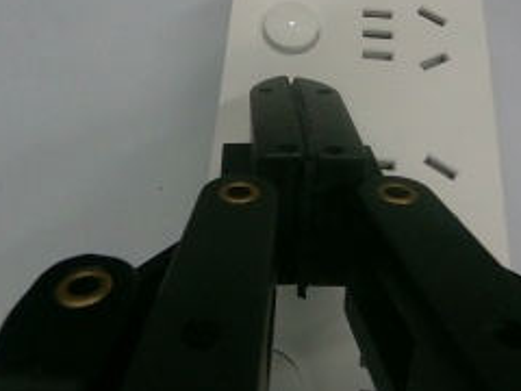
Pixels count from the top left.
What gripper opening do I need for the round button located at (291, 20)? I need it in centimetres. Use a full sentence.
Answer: The real-world width of the round button located at (291, 20) is close to 1.4 centimeters.
